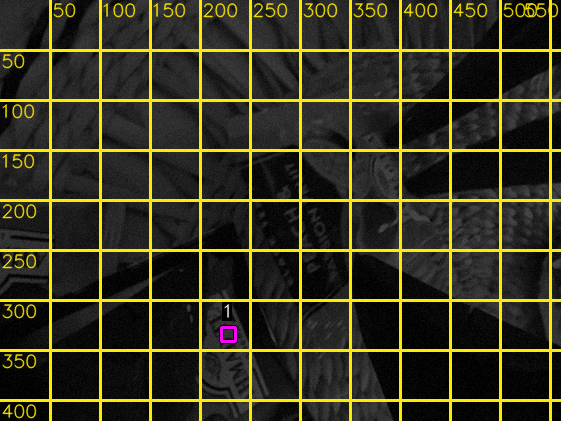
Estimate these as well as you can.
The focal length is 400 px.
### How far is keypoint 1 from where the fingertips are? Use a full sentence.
Keypoint 1 is located 20 millimeters from the end effector's fingertips.

